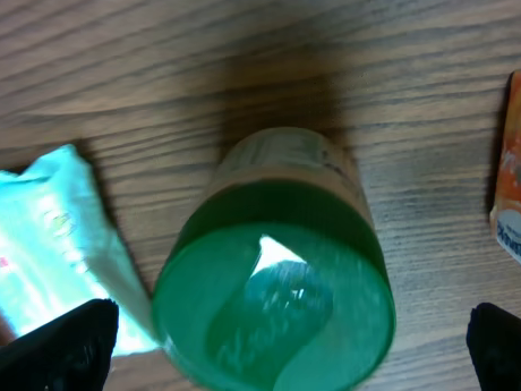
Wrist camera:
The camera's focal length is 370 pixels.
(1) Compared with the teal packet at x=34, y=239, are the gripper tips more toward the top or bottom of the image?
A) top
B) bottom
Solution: B
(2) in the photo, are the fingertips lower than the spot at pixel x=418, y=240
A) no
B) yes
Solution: B
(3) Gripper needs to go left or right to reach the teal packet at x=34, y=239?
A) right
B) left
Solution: B
